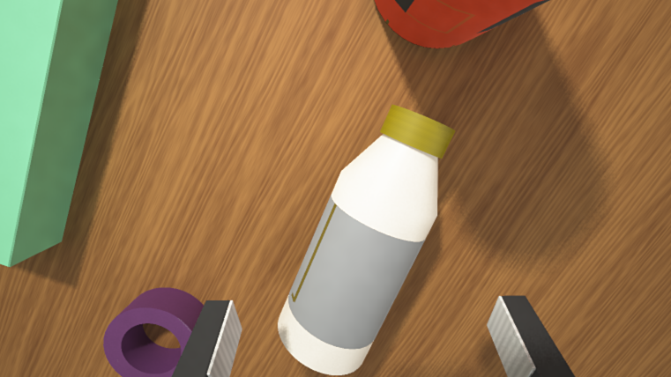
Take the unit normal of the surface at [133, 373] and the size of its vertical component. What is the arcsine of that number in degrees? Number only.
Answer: 89
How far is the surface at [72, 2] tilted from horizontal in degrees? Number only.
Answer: 90
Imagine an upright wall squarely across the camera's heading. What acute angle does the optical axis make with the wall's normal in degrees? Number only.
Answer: 75
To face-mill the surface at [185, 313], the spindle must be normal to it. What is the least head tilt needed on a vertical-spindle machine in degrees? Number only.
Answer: 90
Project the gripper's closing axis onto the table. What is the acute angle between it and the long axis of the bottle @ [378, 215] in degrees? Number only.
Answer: 67
